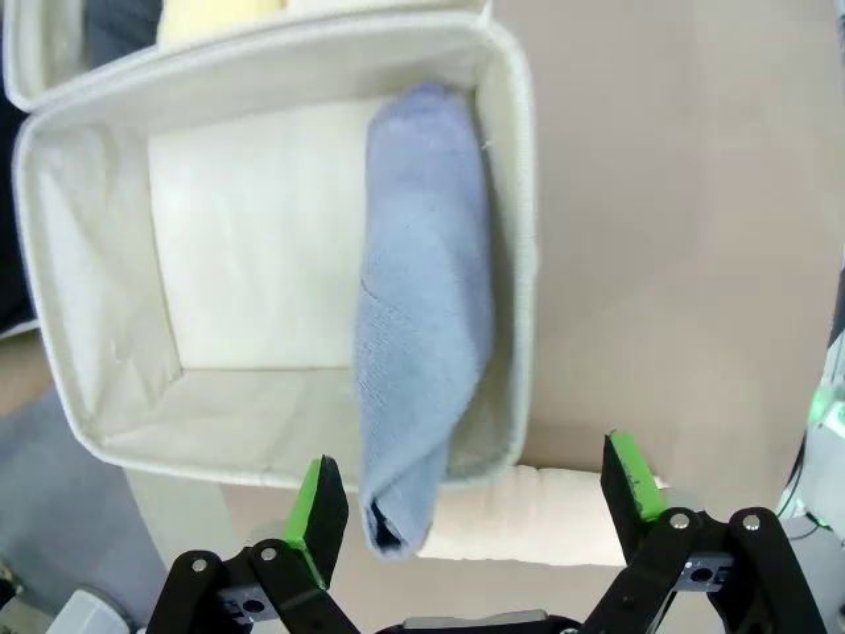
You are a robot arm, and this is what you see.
(1) With the camera at the origin and axes x right, y down, z forward, what are the coordinates of the white roll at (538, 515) in inches?
Solution: [3.4, 5.6, 13.0]
